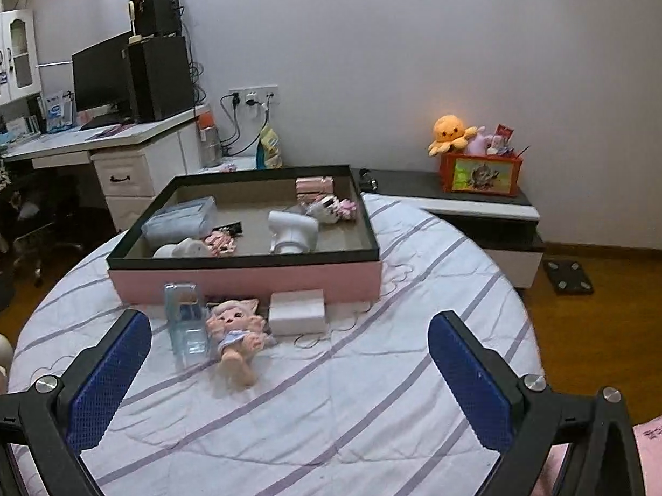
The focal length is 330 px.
Input: With the orange plush located at <453, 134> as reference, answer right or left: where is the pink-haired doll located at <237, 335> in the image?
Output: Left.
Input: If the small white box located at <298, 311> were picked up and set down at the orange plush located at <453, 134>, which way would it have moved across the image: left or right?
Output: Right.
Input: With the gripper camera view in mind, would the small white box located at <298, 311> be narrower than 0.09 m?
Output: Yes.
Input: Against the orange plush located at <453, 134>, is the pink-haired doll located at <237, 335> down or up in the picture?
Output: Down.
